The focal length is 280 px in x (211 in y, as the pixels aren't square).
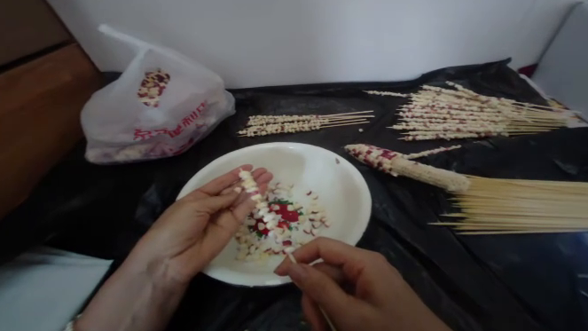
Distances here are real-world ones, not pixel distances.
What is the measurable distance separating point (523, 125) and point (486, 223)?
26.4cm

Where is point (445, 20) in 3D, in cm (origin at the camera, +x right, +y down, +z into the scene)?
(30.1, -37.3, 46.7)

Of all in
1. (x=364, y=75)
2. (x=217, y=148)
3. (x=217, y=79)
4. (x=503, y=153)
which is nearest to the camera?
(x=503, y=153)

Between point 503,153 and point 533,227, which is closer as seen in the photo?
point 533,227

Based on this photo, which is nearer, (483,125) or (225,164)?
(225,164)

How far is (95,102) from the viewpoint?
382mm

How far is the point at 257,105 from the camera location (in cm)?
57.8

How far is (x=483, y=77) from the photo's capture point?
0.552m

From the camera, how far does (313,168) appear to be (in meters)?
0.393

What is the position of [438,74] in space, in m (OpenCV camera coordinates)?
(0.334, -0.272, 0.583)

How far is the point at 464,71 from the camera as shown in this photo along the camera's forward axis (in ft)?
1.863

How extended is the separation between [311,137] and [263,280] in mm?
298

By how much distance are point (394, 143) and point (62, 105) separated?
596 mm

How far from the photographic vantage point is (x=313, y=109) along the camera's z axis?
0.546m

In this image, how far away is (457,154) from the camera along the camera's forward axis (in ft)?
1.323

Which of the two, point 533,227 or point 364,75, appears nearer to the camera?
point 533,227

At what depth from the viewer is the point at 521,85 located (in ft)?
1.676

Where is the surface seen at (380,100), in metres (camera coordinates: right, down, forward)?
(0.183, -0.179, 0.554)

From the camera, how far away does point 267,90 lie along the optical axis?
2.040 feet

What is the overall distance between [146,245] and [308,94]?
1.576ft

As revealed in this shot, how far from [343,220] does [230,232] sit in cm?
12.7

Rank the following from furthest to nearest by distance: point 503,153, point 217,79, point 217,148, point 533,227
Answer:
point 217,148, point 217,79, point 503,153, point 533,227

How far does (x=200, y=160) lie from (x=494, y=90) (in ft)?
2.050
